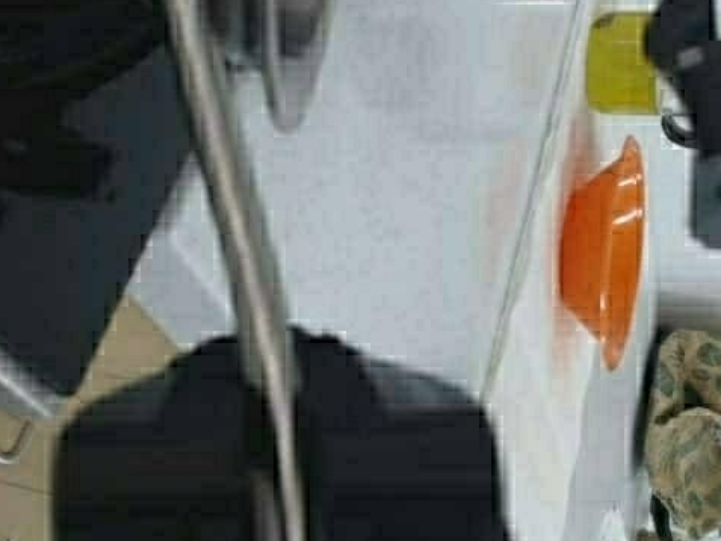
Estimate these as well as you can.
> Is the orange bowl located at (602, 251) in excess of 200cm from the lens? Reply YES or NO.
NO.
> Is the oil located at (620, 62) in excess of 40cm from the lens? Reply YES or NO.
YES.
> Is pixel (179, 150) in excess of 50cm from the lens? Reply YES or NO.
NO.
